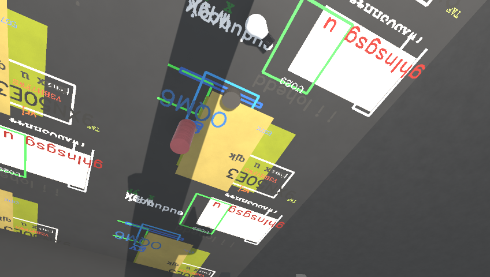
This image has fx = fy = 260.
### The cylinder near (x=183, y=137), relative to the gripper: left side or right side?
Left.

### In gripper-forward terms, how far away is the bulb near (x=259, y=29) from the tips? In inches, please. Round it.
Around 11 inches.

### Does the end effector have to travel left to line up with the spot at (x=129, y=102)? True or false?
True.

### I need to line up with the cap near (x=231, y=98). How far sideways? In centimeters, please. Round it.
Left: 3 centimeters.

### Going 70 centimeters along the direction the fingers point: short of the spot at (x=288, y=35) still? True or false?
False.

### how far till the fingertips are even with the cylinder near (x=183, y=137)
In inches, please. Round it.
Around 10 inches.

